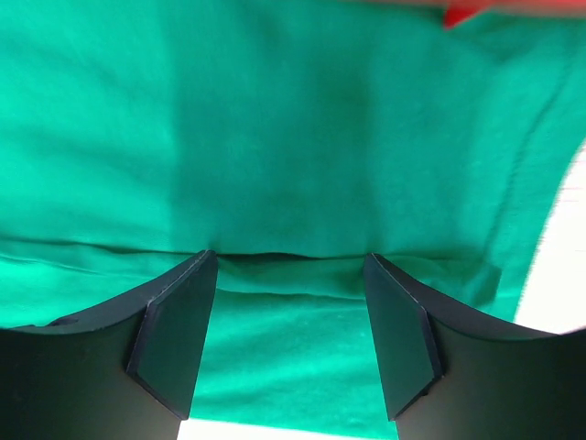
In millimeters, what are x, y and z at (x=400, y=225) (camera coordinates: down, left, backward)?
(2, -44, -149)

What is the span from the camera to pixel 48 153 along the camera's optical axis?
0.494 ft

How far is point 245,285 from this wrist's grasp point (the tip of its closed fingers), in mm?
24

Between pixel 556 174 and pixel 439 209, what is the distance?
4.9cm

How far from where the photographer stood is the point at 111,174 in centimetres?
15.1

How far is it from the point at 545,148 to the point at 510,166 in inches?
0.56

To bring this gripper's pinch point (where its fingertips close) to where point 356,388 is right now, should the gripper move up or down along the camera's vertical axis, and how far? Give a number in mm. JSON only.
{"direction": "down", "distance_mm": 66}

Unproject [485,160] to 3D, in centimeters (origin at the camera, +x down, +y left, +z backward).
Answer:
(-2.3, -7.6, -14.2)

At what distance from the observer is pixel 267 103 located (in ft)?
0.465

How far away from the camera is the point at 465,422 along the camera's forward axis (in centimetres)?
6.8

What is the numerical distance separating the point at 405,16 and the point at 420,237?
84 mm

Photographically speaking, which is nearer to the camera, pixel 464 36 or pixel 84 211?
pixel 464 36

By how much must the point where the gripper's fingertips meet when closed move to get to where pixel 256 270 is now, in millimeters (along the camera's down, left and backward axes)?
(4, 14, -8)

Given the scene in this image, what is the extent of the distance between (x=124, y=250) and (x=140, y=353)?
9.2 cm

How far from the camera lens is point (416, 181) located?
0.145 meters

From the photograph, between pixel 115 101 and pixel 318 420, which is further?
pixel 318 420

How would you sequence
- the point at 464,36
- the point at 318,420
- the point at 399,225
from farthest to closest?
the point at 318,420 → the point at 399,225 → the point at 464,36

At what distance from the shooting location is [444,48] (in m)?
0.125

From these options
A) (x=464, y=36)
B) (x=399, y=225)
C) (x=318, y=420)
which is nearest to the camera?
(x=464, y=36)

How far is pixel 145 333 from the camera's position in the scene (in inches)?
3.19

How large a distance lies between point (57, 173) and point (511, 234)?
0.197 meters

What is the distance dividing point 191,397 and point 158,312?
0.048 metres

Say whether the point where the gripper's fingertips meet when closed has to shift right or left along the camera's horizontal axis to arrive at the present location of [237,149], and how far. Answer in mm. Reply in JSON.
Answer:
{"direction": "left", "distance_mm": 21}

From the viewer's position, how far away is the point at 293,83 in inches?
5.43

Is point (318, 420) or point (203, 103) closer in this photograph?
point (203, 103)

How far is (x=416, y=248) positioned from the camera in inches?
6.01

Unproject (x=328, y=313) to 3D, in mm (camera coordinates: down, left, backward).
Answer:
(44, -16, -166)
